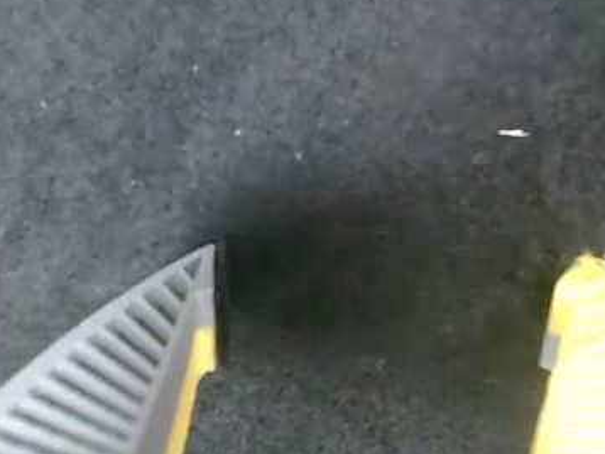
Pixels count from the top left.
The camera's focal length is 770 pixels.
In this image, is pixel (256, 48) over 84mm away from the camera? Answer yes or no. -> Yes.
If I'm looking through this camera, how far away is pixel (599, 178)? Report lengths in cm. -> 11.9cm.
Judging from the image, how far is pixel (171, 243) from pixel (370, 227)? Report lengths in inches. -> 1.2in.
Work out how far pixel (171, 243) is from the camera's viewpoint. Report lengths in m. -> 0.119m.
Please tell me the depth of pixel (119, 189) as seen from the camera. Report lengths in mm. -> 114mm.
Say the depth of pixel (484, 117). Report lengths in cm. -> 11.3cm.
